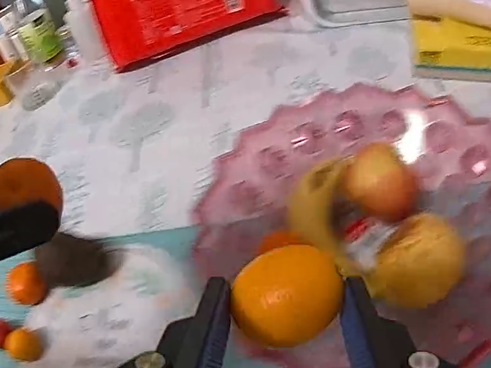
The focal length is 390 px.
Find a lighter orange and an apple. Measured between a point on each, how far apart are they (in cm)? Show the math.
Lighter orange: pixel (287, 296), depth ≈ 10.7 cm
Apple: pixel (380, 183), depth ≈ 30.1 cm
Offset across the image ≈ 8.1 cm
Depth offset = 30.1 - 10.7 = 19.4 cm
Straight-line distance = √(offset across the image² + depth offset²) = √(8.1² + 19.4²) = 21.0 cm
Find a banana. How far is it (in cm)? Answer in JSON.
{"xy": [316, 206], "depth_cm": 32.3}
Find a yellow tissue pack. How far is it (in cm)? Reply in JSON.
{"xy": [464, 45], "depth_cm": 42.5}
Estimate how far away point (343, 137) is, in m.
0.375
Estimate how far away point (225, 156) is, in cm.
33.7
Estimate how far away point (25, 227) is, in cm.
12.4
